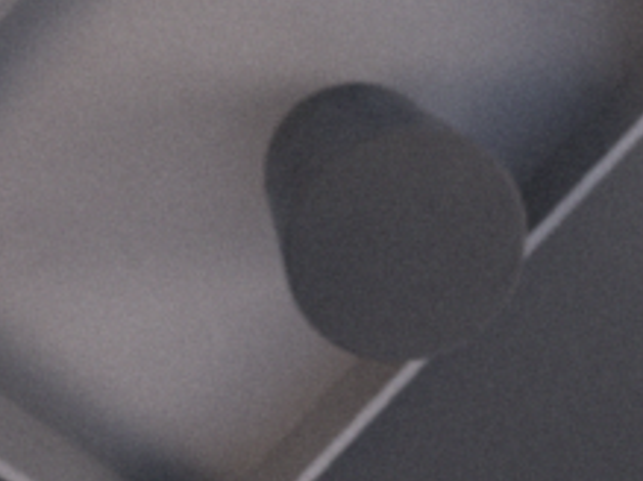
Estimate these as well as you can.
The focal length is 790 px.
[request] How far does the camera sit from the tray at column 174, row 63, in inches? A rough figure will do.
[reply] 5 inches.
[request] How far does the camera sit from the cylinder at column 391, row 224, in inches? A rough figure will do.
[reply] 4 inches.
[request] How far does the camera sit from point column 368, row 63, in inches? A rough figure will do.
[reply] 6 inches.
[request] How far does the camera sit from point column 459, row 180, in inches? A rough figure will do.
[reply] 4 inches.
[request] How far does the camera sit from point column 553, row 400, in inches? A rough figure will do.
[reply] 7 inches.
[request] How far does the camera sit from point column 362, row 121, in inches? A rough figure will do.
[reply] 4 inches.
